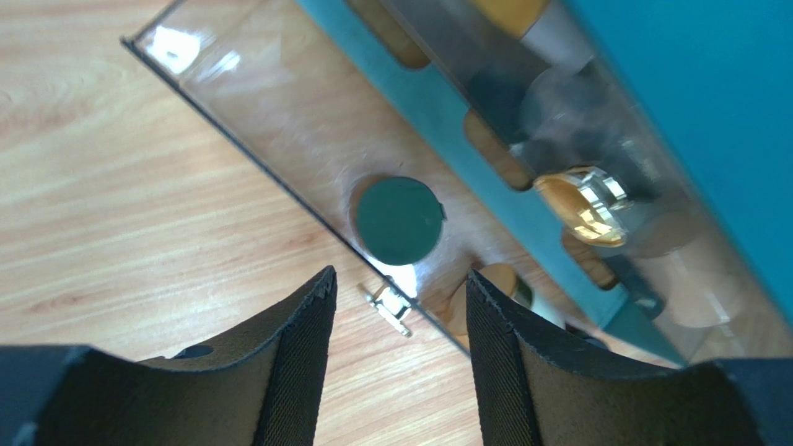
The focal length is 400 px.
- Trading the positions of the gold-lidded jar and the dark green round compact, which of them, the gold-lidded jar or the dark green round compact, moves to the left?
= the gold-lidded jar
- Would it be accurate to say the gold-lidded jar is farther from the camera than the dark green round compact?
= no
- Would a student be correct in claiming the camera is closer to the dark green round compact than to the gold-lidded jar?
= no
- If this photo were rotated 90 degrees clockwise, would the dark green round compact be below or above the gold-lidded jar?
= above
